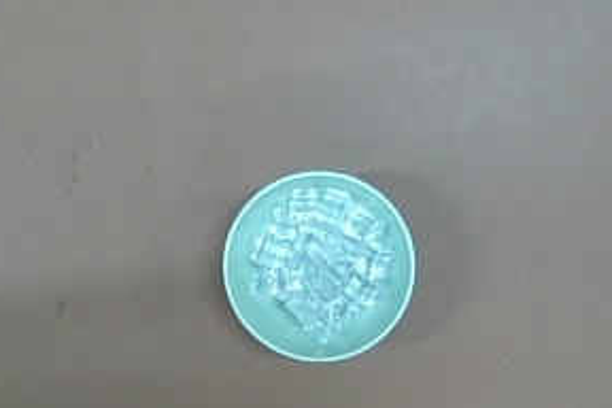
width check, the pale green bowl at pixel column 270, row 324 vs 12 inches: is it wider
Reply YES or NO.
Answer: NO
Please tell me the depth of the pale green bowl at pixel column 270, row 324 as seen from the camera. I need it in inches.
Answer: It's roughly 23.4 inches from the lens.
